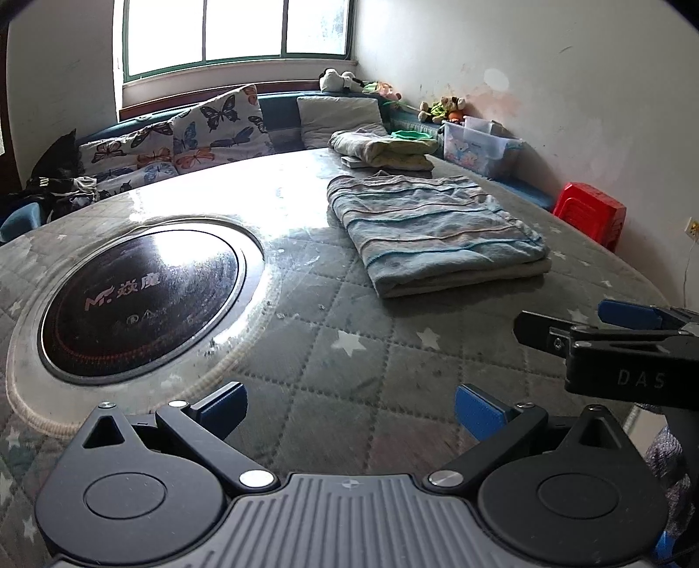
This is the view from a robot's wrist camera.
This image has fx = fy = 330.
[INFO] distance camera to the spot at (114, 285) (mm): 249
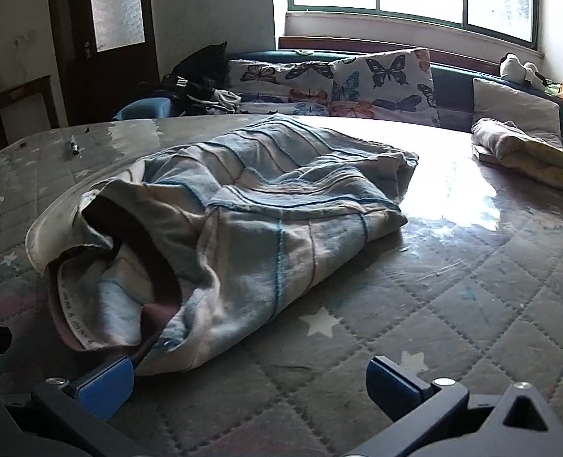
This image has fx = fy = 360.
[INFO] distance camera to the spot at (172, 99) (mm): 1557
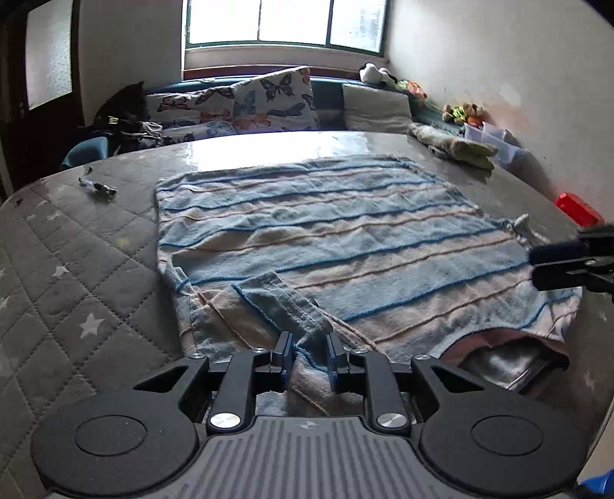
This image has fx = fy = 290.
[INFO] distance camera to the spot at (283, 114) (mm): 1659
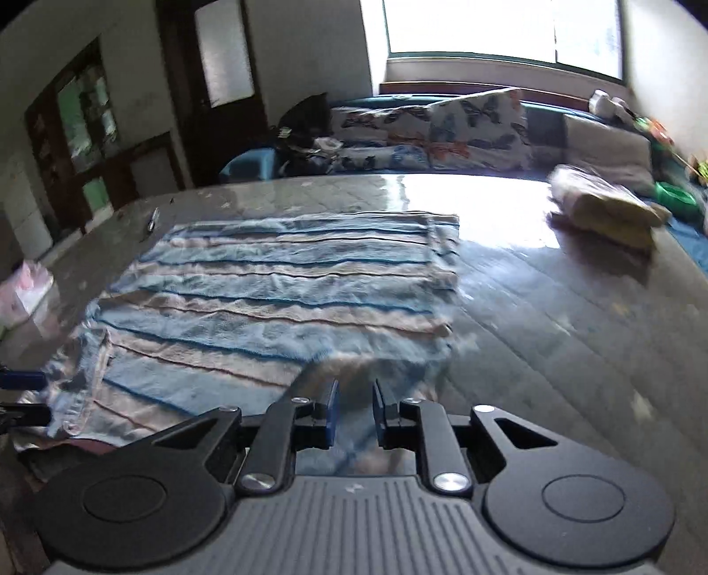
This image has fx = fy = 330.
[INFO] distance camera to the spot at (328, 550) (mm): 41
